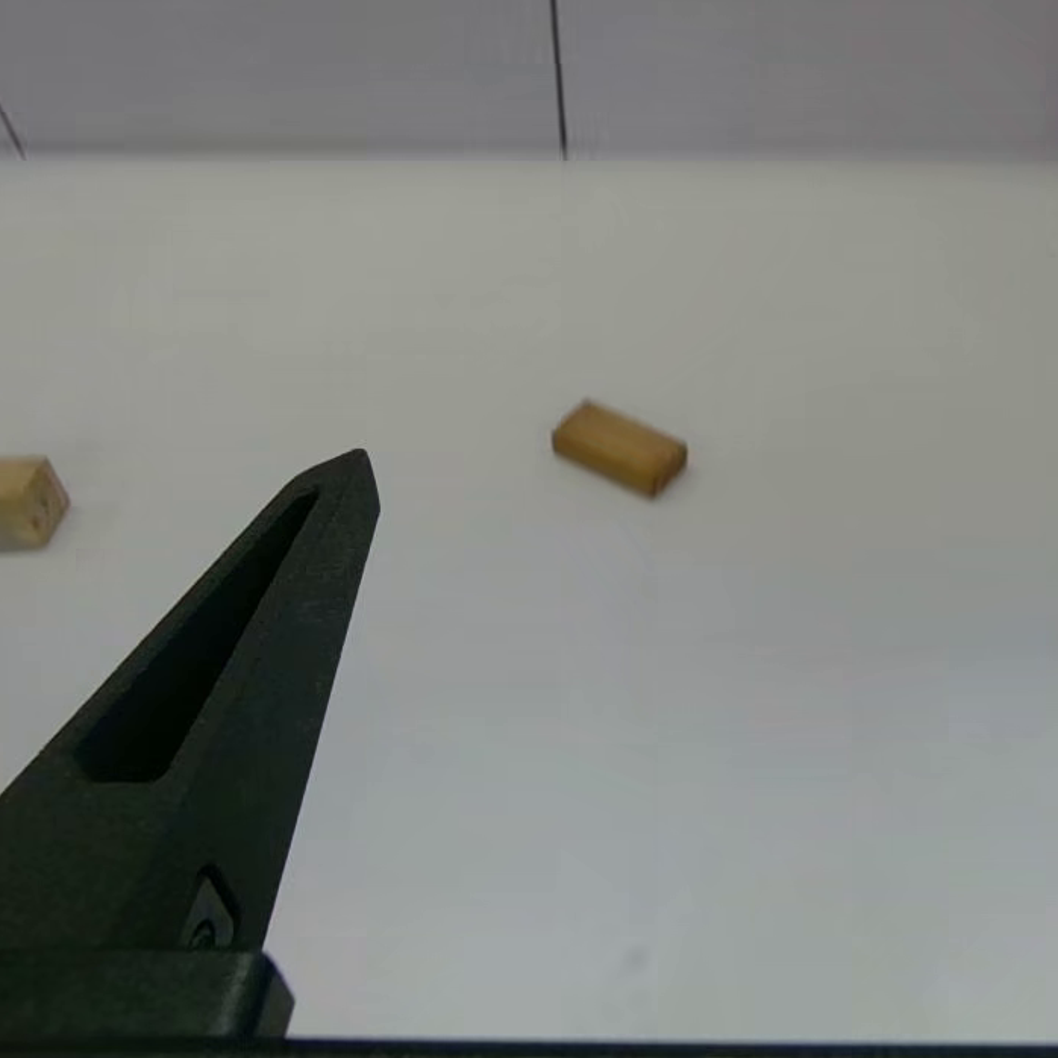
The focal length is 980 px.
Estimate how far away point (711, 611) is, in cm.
39.7
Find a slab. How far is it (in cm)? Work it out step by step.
Location: (619, 449)
Endpoints: (561, 420), (676, 476)
Apparent size = sqrt((676 - 561)**2 + (476 - 420)**2) = 128 px
Actual size ~ 6.1 cm
Distance from the camera = focal length * actual size / apparent size = 980 * 6.1 / 128 = 46.7 cm
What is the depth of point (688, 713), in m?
0.36
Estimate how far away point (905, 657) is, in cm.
38.0
